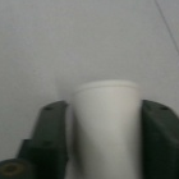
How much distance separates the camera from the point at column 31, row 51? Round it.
Approximately 12 cm
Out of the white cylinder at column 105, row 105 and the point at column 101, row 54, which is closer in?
The white cylinder at column 105, row 105
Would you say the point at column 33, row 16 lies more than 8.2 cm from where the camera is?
Yes
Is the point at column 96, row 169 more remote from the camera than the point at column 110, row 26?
No
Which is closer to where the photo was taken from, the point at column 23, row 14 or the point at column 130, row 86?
The point at column 130, row 86
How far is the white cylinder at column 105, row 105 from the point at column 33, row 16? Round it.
Approximately 6 cm
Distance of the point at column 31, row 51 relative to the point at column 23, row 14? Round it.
Approximately 2 cm
